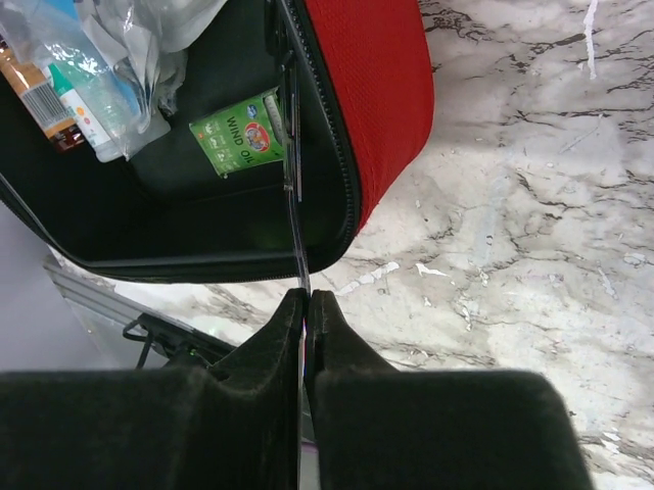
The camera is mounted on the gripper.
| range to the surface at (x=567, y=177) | 16.9 cm. |
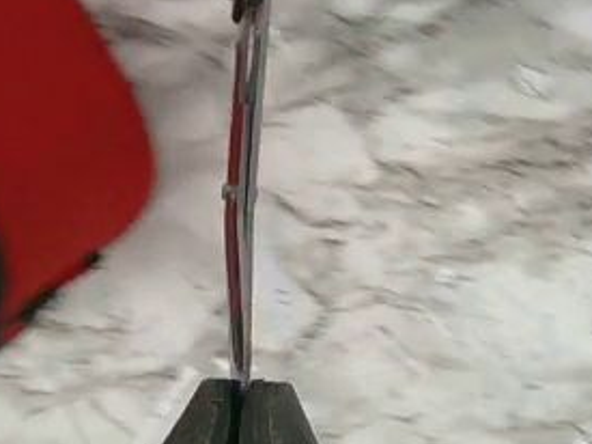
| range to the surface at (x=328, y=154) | 27.0 cm. |
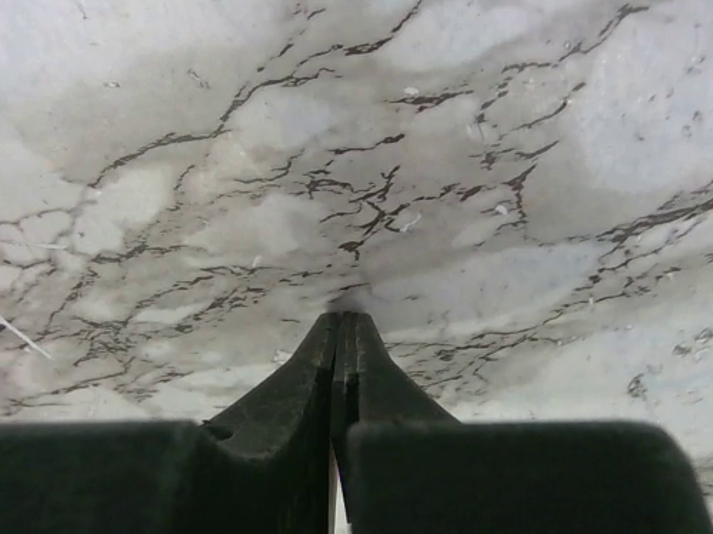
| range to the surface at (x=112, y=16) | 10.9 cm. |
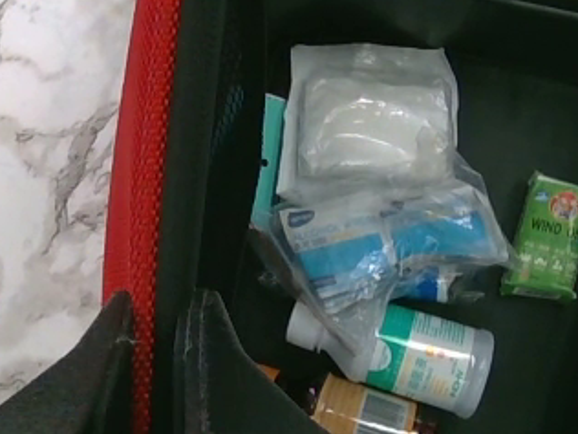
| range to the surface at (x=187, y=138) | 11.3 cm. |
